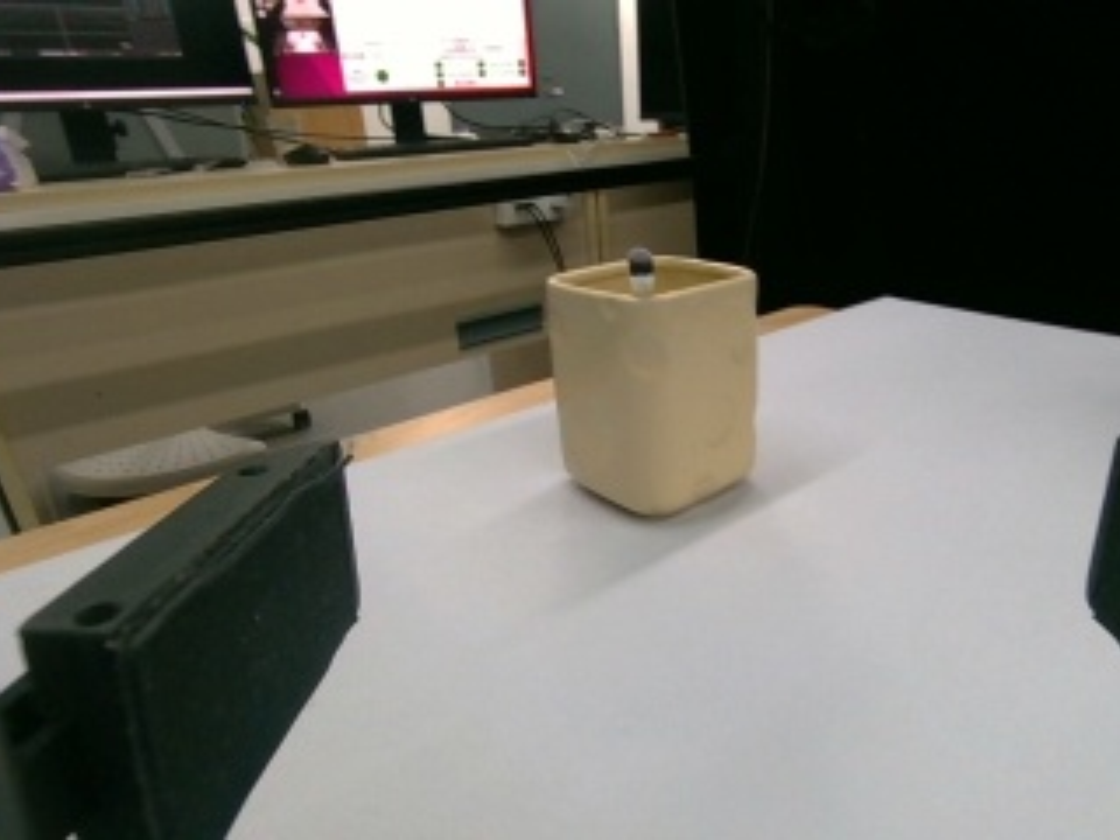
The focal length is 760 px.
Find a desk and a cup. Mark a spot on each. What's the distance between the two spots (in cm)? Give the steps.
Desk: pixel (250, 264), depth ~ 132.5 cm
Cup: pixel (656, 390), depth ~ 33.2 cm
Difference across the image ~ 73.5 cm
Depth difference = 132.5 - 33.2 = 99.3 cm
Total distance = sqrt(difference across the image**2 + depth difference**2) = sqrt(73.5**2 + 99.3**2) = 123.5 cm
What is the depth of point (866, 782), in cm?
21.7
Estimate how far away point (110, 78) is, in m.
1.404
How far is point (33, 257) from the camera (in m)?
0.884
